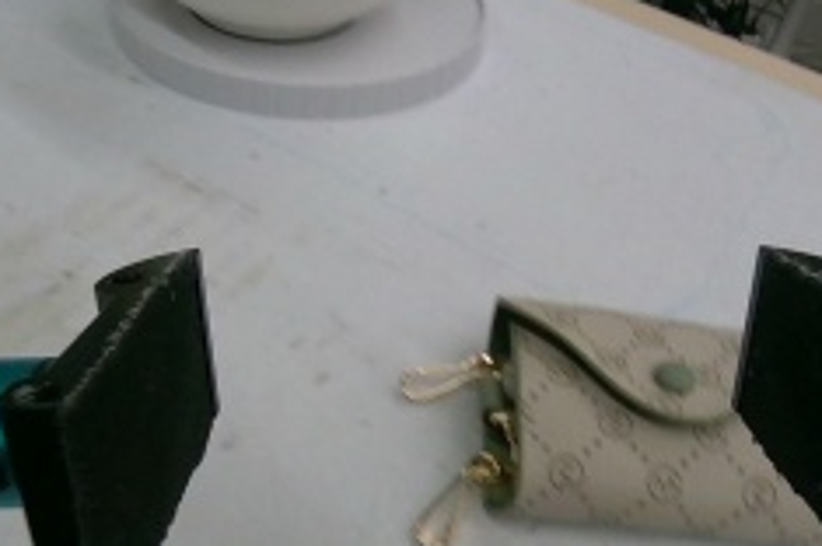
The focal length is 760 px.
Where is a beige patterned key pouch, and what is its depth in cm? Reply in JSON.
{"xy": [620, 446], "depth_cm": 18.3}
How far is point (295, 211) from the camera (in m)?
0.259
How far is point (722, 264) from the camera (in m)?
0.270
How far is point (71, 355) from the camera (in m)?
0.078
